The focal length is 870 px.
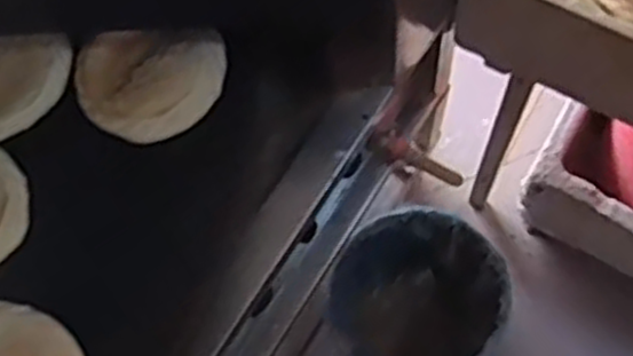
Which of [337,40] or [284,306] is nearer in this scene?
[337,40]

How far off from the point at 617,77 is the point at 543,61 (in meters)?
0.086

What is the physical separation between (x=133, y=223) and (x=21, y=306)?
12.2 cm

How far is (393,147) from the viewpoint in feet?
3.573

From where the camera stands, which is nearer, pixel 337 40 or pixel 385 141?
pixel 337 40

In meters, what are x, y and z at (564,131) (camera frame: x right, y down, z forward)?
(0.362, -0.068, 1.248)

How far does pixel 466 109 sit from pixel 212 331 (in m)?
0.832

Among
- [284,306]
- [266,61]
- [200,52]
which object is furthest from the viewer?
[284,306]

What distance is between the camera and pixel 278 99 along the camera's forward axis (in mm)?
856

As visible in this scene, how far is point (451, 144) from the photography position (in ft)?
5.165

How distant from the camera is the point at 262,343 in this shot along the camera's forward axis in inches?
41.51

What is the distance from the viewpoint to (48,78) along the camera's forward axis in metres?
0.809

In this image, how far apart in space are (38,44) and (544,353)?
93.9cm

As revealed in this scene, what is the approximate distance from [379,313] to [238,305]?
56.1cm

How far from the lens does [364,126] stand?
0.865 meters

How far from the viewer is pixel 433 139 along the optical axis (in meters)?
1.328

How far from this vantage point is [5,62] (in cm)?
80.9

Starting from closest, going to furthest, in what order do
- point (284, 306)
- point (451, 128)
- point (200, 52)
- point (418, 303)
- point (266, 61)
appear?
point (200, 52) < point (266, 61) < point (284, 306) < point (418, 303) < point (451, 128)

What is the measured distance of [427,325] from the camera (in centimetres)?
132.2

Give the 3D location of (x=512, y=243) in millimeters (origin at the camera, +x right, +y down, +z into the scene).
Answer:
(337, 113, 1484)

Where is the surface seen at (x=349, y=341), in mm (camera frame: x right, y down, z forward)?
(46, 225, 1201)

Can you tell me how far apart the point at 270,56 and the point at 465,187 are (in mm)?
699

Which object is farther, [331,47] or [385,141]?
[385,141]
